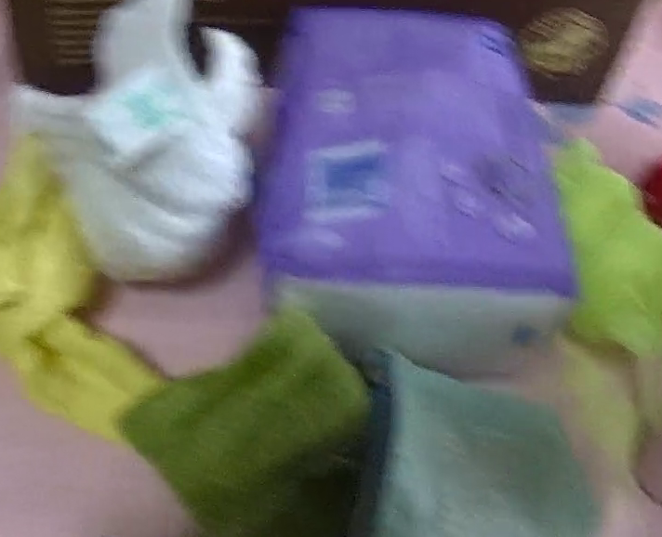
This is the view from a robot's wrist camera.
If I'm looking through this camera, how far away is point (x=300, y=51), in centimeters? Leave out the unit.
27.7
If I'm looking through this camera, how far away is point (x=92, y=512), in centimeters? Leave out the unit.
20.3
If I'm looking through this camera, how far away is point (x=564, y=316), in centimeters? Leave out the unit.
22.1
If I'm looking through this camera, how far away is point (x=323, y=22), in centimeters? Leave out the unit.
28.7
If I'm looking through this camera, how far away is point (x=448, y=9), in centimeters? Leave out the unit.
30.8
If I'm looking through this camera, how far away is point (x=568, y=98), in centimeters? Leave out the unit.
37.2
